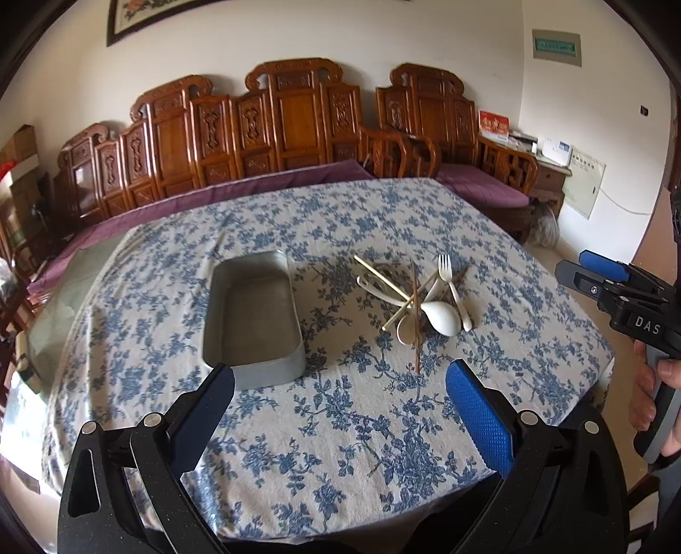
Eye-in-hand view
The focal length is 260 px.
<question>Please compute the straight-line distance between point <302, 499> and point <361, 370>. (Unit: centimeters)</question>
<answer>17.1 centimeters</answer>
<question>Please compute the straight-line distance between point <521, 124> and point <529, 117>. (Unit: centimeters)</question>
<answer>10.7 centimeters</answer>
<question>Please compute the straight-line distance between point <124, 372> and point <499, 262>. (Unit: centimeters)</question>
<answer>71.7 centimeters</answer>
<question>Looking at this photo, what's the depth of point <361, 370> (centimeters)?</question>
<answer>Depth: 31.2 centimeters.</answer>
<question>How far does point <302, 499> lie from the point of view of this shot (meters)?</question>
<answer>0.196 meters or so.</answer>
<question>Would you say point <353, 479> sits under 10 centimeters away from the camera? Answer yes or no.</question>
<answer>no</answer>
